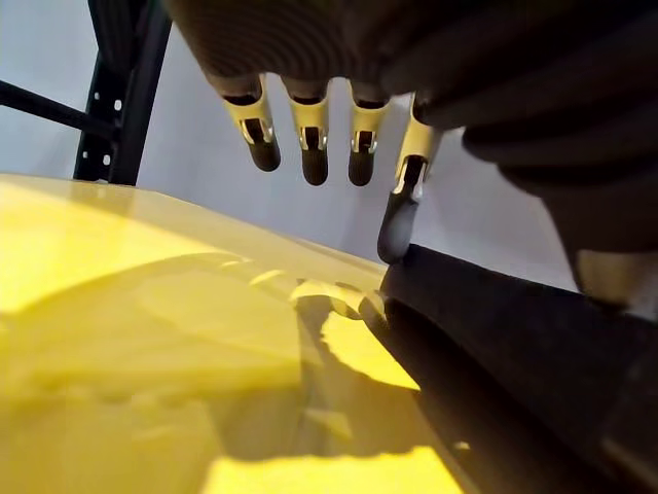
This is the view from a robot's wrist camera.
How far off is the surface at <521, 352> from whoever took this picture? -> 91 mm.
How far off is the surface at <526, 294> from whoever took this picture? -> 100 mm.
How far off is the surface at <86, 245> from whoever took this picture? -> 113 mm.
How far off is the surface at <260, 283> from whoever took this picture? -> 150 mm.
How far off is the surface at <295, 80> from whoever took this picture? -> 84 mm.
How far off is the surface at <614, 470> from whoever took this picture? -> 64 mm.
